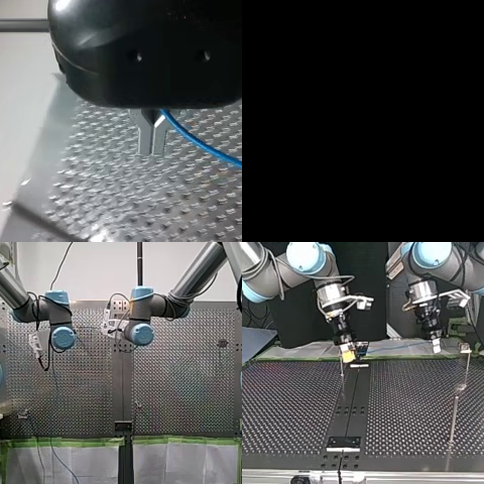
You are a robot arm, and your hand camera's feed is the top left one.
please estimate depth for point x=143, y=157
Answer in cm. It's about 41.4 centimetres away.
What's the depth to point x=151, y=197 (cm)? Its depth is about 38.2 centimetres.
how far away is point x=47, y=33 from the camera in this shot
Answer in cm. Estimated at 65.1 centimetres.
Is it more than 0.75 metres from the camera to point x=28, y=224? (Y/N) N
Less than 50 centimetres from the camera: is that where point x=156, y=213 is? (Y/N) Y
